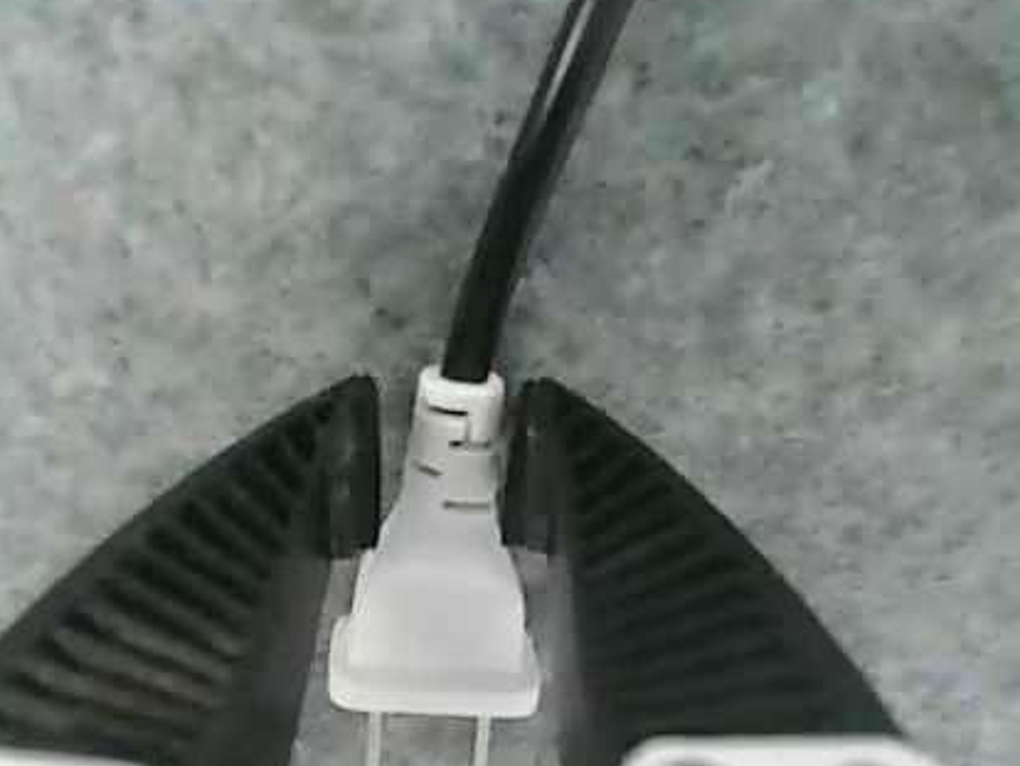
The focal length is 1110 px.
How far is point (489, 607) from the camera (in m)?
0.117
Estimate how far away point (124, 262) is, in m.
0.118
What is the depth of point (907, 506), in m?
0.132
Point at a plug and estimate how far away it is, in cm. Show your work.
Position in the image: (429, 644)
Edge pixels: (433, 368), (433, 715)
Apparent size = 715 - 368 = 347 px
Real size ≈ 3.6 cm
Distance from the camera = focal length * real size / apparent size = 1110 * 3.6 / 347 = 11.5 cm
